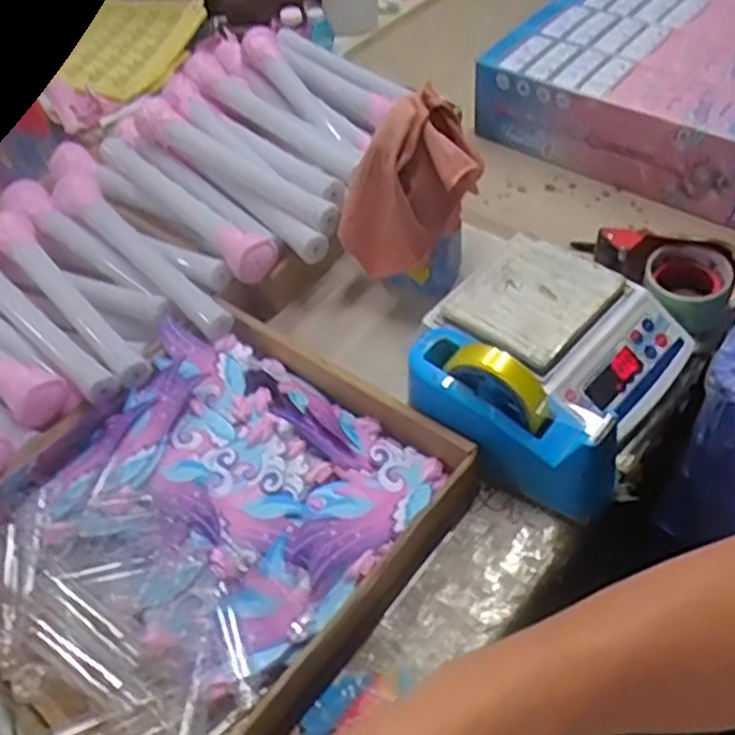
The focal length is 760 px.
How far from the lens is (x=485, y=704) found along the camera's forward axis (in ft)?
1.064

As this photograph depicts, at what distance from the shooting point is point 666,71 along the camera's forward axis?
36.15 inches

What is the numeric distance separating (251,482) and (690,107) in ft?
2.135

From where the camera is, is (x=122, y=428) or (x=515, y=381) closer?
(x=515, y=381)

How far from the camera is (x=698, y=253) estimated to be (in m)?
0.802

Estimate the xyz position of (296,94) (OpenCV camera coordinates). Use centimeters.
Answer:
(-9.9, -37.8, 104.9)

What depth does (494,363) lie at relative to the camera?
0.648 meters

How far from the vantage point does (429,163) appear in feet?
2.425

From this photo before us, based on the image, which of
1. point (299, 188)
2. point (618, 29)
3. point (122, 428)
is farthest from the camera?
point (618, 29)

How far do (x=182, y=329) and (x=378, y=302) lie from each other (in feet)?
0.763

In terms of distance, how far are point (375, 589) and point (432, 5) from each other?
1243 mm

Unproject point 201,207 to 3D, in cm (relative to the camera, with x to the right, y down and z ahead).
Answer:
(-19.9, -19.2, 91.0)

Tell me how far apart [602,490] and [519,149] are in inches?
21.98

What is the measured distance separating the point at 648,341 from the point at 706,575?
0.451m

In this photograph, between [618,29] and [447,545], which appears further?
[618,29]

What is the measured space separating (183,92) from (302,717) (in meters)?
0.760

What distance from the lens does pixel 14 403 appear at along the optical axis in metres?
0.724

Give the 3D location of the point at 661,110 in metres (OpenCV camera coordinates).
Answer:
(0.343, -0.299, 0.884)

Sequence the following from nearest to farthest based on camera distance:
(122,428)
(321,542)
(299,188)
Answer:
1. (321,542)
2. (122,428)
3. (299,188)

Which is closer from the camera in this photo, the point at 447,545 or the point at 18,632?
the point at 18,632

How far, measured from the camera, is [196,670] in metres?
0.578

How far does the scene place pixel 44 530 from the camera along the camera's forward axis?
2.134 feet

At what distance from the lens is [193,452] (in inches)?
27.68
